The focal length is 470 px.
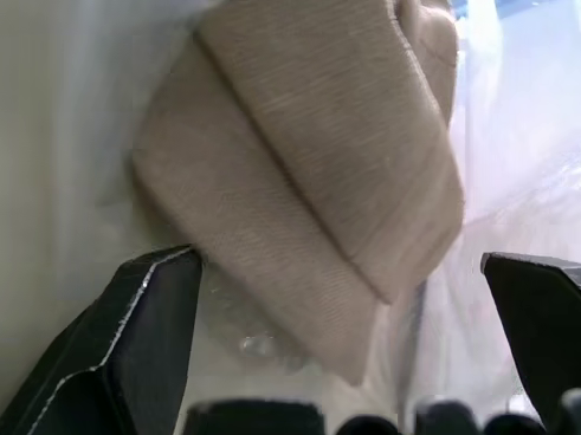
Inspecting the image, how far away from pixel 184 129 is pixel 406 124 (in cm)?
5.3

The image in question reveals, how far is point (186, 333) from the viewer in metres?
0.085

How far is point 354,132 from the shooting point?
109mm

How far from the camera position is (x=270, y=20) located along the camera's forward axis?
0.307ft

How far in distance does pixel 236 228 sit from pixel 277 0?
0.047 metres

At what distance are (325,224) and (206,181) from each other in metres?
0.036

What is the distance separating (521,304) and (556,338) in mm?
13

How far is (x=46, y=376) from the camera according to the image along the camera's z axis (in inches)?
2.29

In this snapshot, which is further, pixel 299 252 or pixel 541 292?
pixel 299 252

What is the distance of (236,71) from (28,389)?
67mm

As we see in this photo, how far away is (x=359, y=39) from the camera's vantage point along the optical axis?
10.2 centimetres

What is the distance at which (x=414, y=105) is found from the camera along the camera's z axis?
0.114 meters

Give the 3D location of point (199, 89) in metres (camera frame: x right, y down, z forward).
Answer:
(-0.019, -0.027, 0.099)

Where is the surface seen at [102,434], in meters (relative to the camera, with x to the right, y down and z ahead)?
(-0.025, 0.029, 0.061)

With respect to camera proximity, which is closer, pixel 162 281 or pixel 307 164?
pixel 162 281

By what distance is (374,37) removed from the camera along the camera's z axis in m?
0.103

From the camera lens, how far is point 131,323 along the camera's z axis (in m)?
0.066

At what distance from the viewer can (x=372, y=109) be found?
10.8 cm

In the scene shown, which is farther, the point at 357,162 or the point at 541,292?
the point at 357,162

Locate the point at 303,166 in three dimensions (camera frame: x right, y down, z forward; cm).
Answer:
(0.3, -1.2, 11.0)
